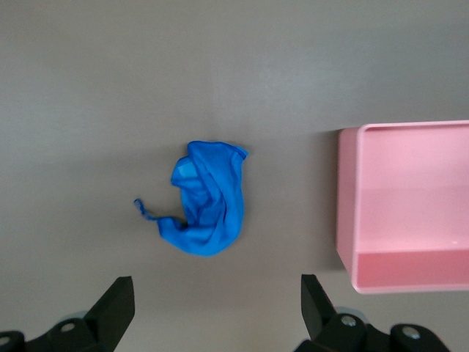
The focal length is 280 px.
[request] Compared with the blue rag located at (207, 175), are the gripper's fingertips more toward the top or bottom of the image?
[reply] bottom
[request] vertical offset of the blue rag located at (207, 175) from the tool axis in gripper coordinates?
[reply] up 3 centimeters
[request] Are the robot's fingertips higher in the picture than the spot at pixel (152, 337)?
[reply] yes
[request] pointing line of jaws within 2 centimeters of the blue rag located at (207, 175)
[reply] no
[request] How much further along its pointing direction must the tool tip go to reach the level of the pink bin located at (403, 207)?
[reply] 31 centimeters
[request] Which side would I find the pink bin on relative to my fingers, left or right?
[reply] right
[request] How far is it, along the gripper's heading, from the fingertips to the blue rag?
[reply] 29 centimeters
